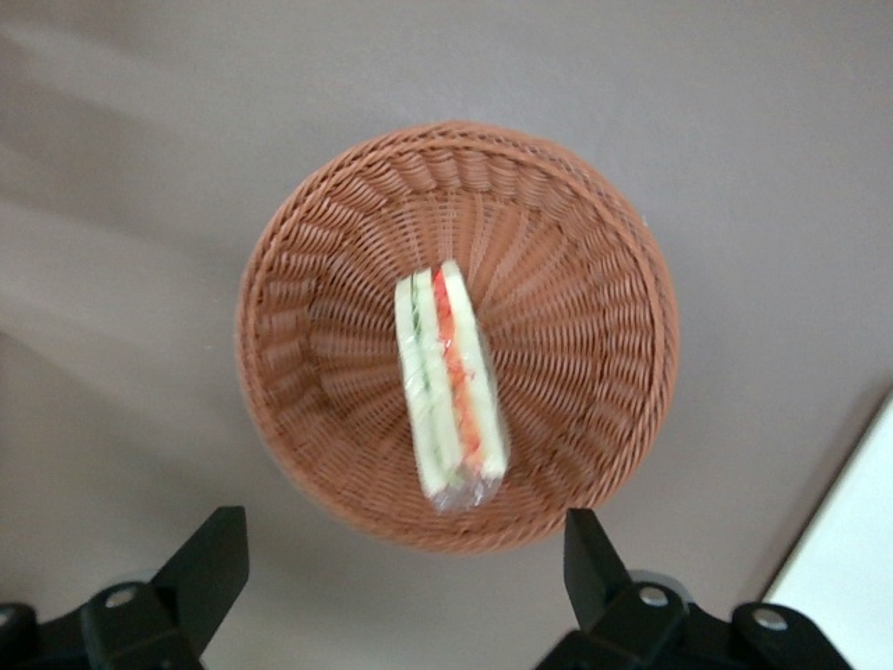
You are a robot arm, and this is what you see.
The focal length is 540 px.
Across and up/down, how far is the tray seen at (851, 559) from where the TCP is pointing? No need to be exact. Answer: Right 0.33 meters; down 0.16 meters.
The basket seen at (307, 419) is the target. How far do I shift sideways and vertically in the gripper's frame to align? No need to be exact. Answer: Left 0.09 meters; down 0.04 meters.
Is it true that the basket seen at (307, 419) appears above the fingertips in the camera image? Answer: Yes.
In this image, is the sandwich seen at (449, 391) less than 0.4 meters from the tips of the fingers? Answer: Yes.
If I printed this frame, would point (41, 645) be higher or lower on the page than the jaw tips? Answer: Lower.
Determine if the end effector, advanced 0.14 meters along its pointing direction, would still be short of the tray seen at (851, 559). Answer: Yes.
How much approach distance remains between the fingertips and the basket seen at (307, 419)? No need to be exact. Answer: 0.24 meters.
